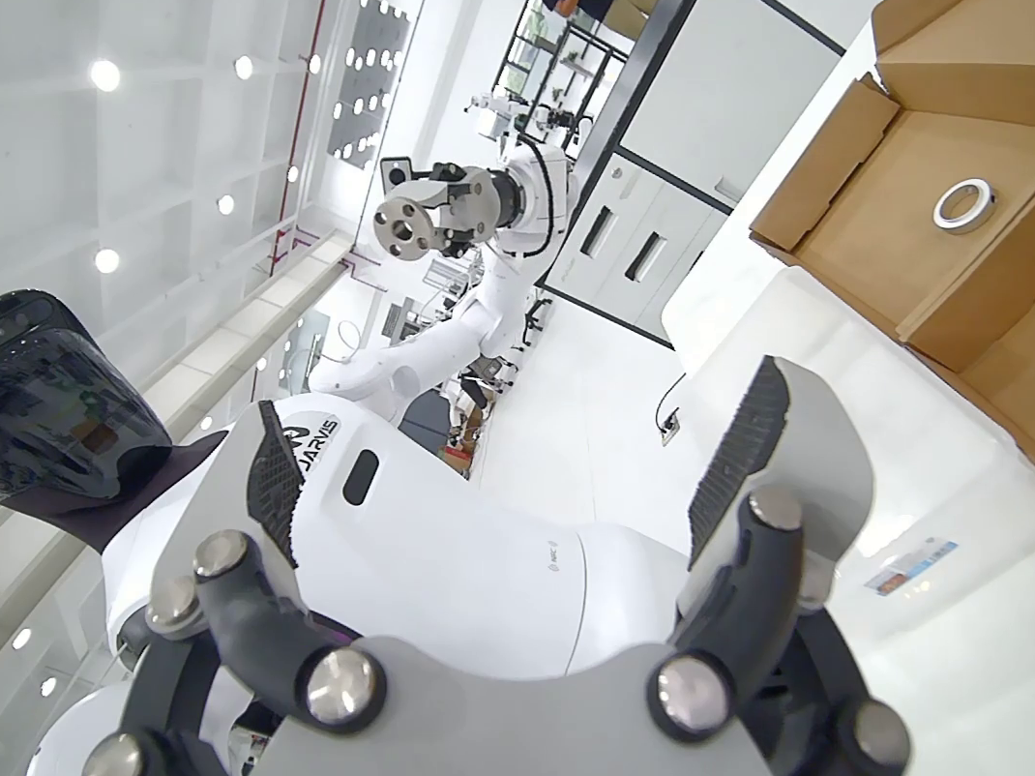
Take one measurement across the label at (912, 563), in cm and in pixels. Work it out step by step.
True span ≈ 7.0 cm
Edge pixels: (871, 589), (949, 540)
Span in the image = sqrt((949 - 871)^2 + (589 - 540)^2) = 92 px
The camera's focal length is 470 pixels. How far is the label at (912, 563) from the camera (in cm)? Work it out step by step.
Depth = focal length * true span / span in the image = 470 * 7.0 / 92 = 35.8 cm
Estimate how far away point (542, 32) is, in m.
5.883
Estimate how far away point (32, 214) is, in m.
3.672
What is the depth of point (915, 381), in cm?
38.8
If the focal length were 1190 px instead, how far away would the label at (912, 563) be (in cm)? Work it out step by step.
Depth = focal length * true span / span in the image = 1190 * 7.0 / 92 = 90.5 cm
